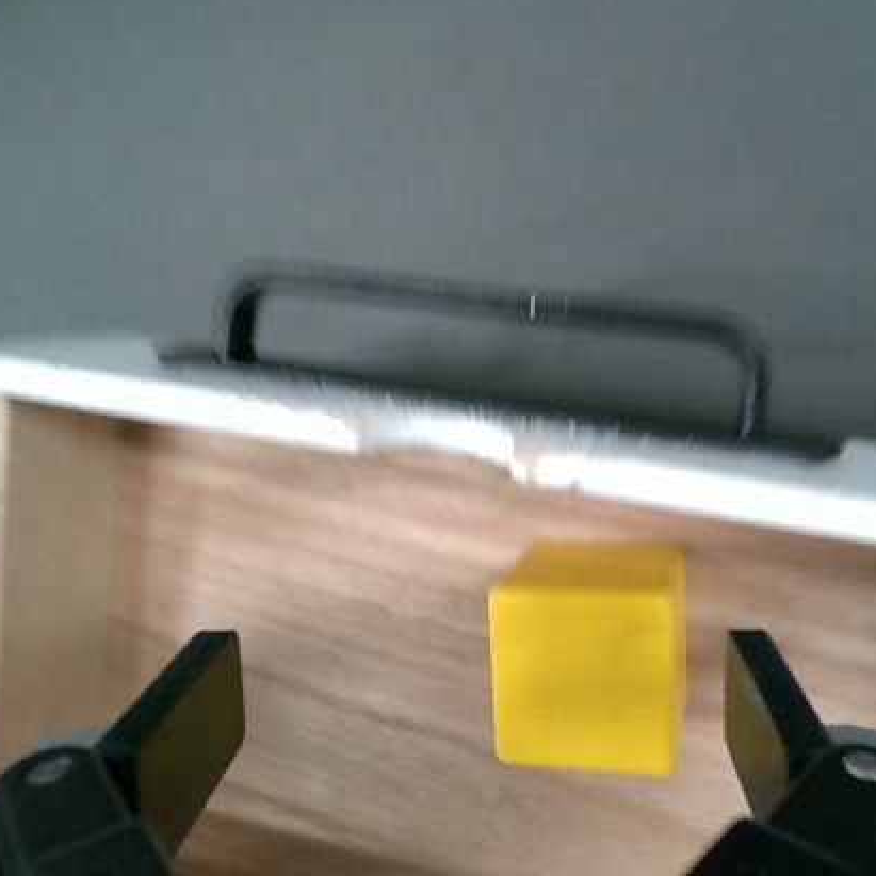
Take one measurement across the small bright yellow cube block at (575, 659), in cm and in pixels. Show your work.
Real span ≈ 5.0 cm
Endpoints: (493, 659), (685, 659)
Span in the image = 685 - 493 = 192 px
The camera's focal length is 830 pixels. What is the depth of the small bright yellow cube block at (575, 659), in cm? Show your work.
Distance = focal length * real span / span in the image = 830 * 5.0 / 192 = 21.6 cm
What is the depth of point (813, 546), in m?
0.244
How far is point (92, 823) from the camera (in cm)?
9.2
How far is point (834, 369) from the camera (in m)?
0.347
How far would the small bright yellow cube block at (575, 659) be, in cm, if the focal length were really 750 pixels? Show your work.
Distance = focal length * real span / span in the image = 750 * 5.0 / 192 = 19.5 cm
